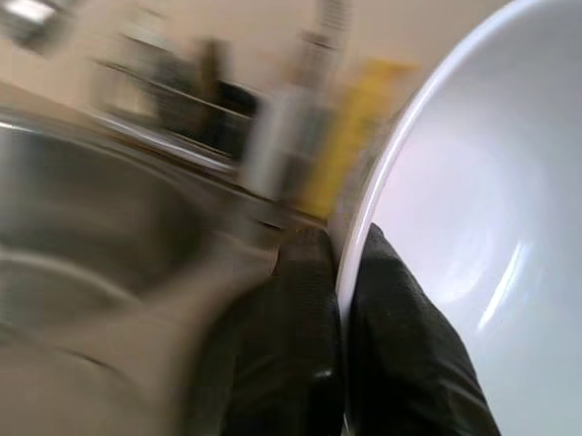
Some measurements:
How big is the depth gap between the spot at pixel x=165, y=89 and the white bowl at pixel x=493, y=223 (centimetres)?
That's about 30.9 cm.
How far off is the spot at pixel x=444, y=237 from whoever took this picture (centimetres)?
The spot at pixel x=444, y=237 sits about 13.5 cm away.
So is the spot at pixel x=383, y=266 further from the camera than 2.9 cm, would you say? Reply YES or NO.
YES
What depth would a depth sensor at the camera report for the spot at pixel x=144, y=113 (centimetres)?
The spot at pixel x=144, y=113 sits about 47.8 cm away.
